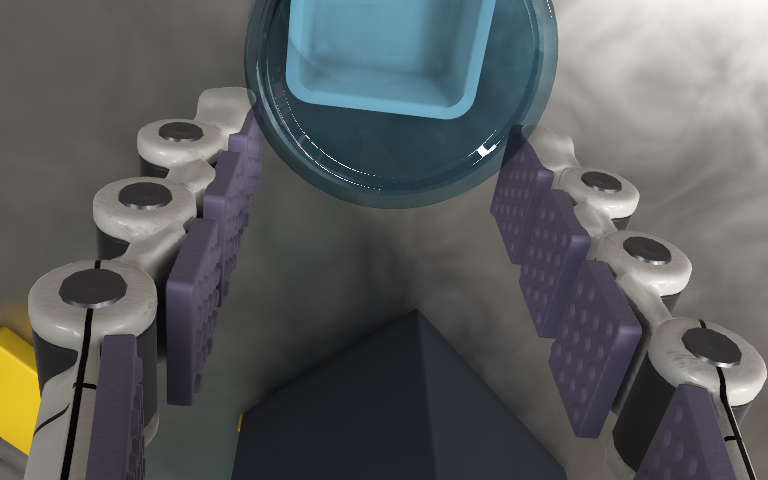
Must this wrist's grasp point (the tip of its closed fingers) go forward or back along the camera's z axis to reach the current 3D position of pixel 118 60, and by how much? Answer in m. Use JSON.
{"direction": "forward", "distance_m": 0.205}

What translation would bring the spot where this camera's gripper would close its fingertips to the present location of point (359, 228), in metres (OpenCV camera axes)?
(-0.014, 0.003, 0.259)

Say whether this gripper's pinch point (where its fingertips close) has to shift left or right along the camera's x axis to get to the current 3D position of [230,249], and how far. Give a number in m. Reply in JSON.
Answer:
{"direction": "left", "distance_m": 0.026}

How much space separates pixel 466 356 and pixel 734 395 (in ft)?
1.21

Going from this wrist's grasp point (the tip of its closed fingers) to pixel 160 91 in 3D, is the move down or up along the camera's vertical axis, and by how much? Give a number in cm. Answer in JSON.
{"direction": "up", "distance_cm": 6.4}

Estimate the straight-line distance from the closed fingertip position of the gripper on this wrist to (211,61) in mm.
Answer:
236

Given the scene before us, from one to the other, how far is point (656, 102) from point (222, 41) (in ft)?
0.72

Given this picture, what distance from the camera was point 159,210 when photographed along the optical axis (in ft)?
0.35

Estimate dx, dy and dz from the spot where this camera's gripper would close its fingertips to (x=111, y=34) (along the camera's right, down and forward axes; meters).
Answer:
(-0.129, -0.087, 0.198)

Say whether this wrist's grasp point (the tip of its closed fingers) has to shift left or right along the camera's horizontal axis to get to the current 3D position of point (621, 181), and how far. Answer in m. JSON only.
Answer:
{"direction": "right", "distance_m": 0.045}

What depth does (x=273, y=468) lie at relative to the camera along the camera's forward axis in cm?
41.3

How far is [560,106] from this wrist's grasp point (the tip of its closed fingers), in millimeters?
248

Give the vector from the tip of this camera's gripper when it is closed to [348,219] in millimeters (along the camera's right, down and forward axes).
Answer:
(-20, -2, 255)

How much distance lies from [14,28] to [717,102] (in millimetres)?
346

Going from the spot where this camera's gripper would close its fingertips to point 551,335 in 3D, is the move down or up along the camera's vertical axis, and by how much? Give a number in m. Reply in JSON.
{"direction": "down", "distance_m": 0.027}

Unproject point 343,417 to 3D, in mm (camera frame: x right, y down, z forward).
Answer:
(-22, 98, 405)

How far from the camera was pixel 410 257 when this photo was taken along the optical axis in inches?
16.51

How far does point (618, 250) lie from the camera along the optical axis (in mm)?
118

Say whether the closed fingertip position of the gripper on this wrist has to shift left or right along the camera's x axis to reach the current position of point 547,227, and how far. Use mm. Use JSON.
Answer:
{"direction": "right", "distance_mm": 29}

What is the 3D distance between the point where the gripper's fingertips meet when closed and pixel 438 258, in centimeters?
27.3
